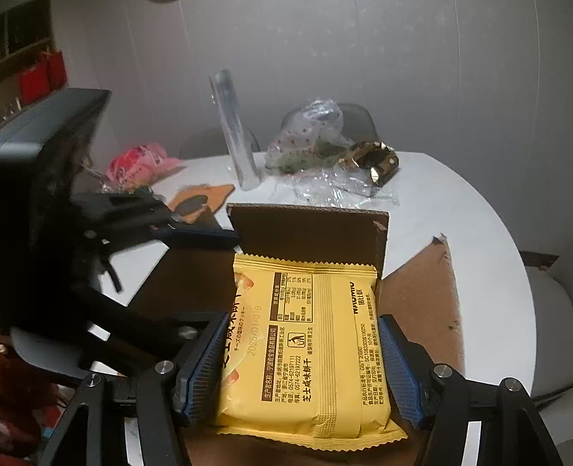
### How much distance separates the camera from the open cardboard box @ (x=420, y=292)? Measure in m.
Roughly 0.149 m.

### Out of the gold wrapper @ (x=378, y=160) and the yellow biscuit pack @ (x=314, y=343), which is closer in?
It's the yellow biscuit pack.

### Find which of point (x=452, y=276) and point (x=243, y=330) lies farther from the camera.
Point (x=452, y=276).

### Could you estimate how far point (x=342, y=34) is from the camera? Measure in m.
It's roughly 0.816 m from the lens.

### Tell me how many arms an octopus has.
An octopus has eight arms.

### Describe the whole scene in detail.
A black gripper holds a yellow packet with dark printed text and a barcode in front of an open brown cardboard box. Behind it is a white table with a clear upright tube, crumpled clear plastic, a shiny gold-brown wrapper and a pink item near its left side. Grey chairs stand around the table, and a plain grey wall fills the background.

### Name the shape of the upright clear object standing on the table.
A tall, thin cylinder

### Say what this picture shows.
A black gripper is holding a yellow printed packet over an open cardboard box at a cluttered white table.

